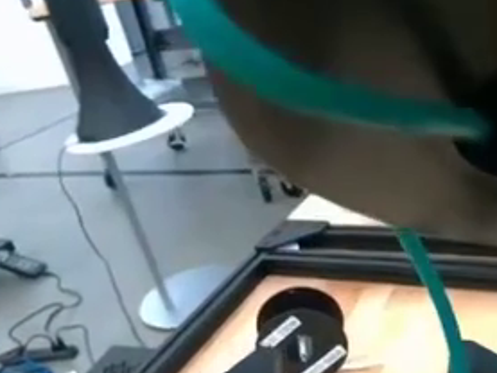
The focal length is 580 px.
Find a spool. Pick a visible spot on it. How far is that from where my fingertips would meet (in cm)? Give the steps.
Where the fingertips would meet: pixel (372, 370), depth ~ 11.0 cm
Spool: pixel (300, 323), depth ~ 41.6 cm
Forward = object depth - fingertip depth = 41.6 - 11.0 = 30.6 cm
Right of the fingertips ~ -2.3 cm
Down from the fingertips ~ 2.0 cm
Distance = sqrt(forward**2 + right**2 + down**2) = sqrt(30.6**2 + (-2.3)**2 + 2.0**2) = 30.8 cm
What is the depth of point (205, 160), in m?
3.325
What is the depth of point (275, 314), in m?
0.430
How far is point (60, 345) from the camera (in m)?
1.954
